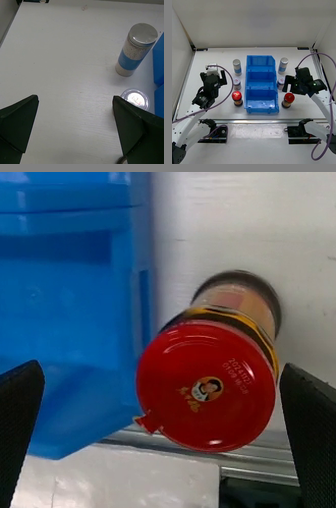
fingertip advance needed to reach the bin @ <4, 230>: 88 mm
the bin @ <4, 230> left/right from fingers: left by 85 mm
